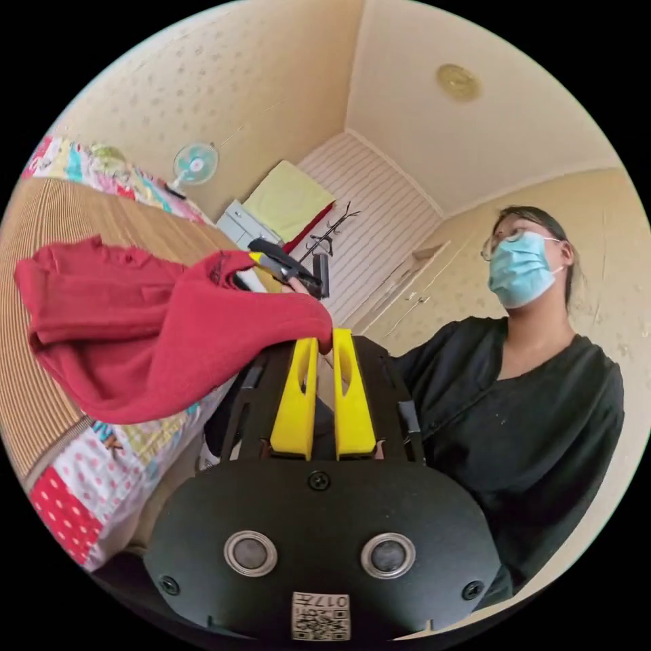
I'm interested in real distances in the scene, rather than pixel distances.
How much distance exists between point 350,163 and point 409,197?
120.7cm

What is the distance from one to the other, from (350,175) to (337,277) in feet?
6.17

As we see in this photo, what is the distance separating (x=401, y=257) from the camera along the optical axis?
3.06 metres

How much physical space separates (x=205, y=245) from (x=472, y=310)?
5.735 ft

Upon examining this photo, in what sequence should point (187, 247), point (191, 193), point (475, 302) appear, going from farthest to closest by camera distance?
point (191, 193)
point (475, 302)
point (187, 247)

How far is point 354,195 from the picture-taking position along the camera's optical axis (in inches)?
108.91

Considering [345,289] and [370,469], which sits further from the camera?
[345,289]

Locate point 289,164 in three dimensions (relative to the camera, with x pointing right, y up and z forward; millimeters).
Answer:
(-624, 2652, 2293)

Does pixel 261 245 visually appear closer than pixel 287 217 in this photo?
Yes

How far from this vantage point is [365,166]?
8.533 ft

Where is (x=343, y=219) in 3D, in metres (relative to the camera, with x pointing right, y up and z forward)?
(0.238, 1.803, 2.747)

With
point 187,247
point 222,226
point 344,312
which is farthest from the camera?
point 344,312

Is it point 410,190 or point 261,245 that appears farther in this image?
point 410,190

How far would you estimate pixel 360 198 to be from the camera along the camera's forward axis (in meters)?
2.78

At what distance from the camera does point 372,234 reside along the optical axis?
295.7 centimetres

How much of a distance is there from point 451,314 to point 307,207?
2.52 meters

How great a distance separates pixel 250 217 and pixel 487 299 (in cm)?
301.4

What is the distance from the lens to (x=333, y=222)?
9.468 ft

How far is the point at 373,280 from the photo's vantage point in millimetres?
3206

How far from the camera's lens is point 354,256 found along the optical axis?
3078 millimetres

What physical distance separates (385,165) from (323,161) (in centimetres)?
113.1

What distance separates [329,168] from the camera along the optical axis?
8.598 feet

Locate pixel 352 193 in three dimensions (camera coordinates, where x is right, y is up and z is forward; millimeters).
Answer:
(406, 2371, 2759)
